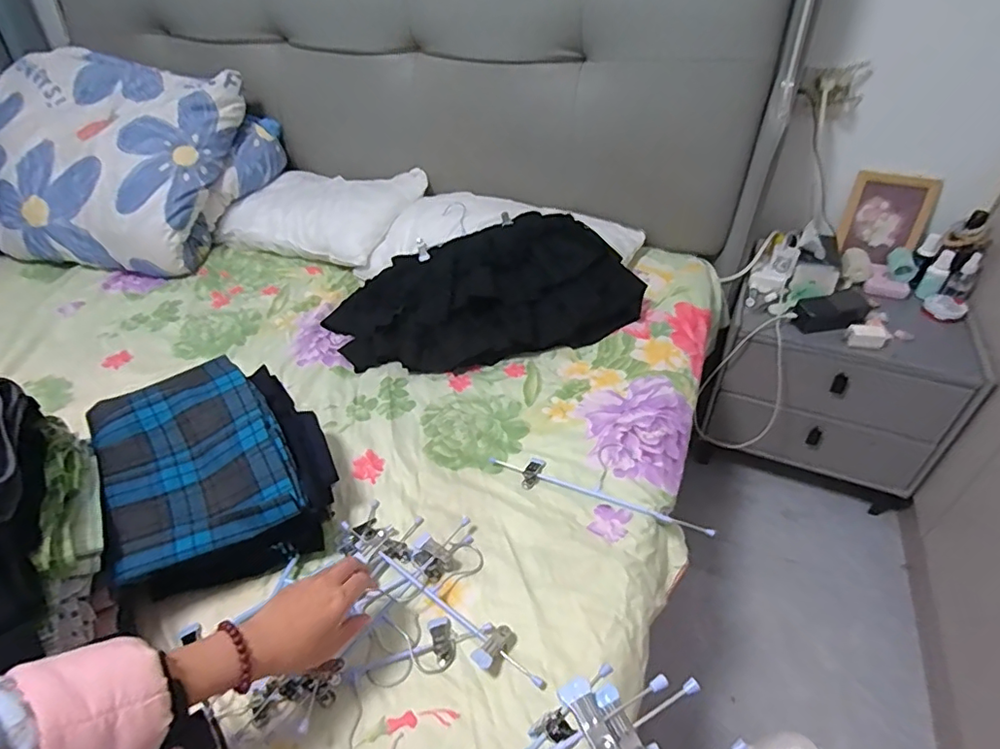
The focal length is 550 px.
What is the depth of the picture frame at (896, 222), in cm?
115.9
